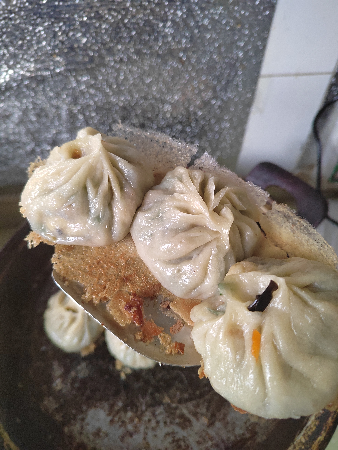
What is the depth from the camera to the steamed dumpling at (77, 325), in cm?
31.4
